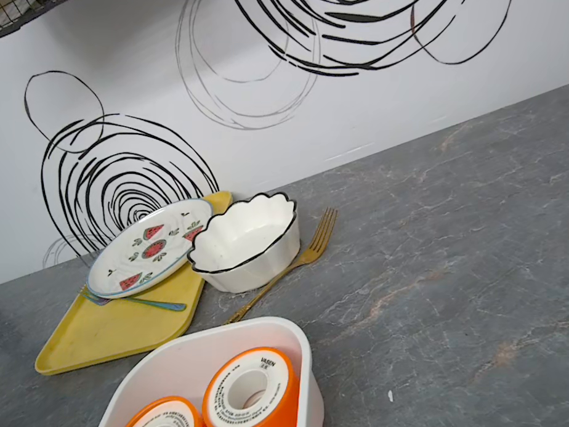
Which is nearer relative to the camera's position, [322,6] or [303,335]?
[303,335]

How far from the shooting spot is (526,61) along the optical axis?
0.559m

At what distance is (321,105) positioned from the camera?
61.7 cm

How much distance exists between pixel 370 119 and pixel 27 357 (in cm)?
56.6

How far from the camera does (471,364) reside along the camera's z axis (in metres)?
0.282

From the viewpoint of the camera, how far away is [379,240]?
0.439 metres

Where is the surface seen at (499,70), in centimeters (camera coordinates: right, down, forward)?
(28.6, -17.3, 56.8)

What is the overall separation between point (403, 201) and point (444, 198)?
0.151 ft

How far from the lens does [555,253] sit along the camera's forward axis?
1.090 ft

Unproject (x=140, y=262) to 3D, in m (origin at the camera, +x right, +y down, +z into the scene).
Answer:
(-0.210, 0.070, 0.611)

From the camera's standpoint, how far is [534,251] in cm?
34.3

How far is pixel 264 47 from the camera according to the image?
23.52 inches

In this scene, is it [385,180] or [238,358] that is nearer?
[238,358]

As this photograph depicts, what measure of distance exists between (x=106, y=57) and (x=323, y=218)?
39.1cm

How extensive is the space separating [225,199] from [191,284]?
17.1 centimetres

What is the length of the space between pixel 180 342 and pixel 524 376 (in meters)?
0.258

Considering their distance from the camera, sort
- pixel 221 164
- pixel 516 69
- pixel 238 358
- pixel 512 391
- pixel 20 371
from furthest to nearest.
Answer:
pixel 221 164 > pixel 516 69 > pixel 20 371 > pixel 238 358 > pixel 512 391

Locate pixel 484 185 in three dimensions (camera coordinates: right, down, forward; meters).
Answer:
(0.215, -0.025, 0.444)

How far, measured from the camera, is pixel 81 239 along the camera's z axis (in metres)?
0.769

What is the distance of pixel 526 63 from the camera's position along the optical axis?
56.1 cm

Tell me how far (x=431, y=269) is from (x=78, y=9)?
56.2 centimetres

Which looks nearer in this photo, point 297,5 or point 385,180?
point 385,180

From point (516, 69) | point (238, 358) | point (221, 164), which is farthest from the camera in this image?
point (221, 164)
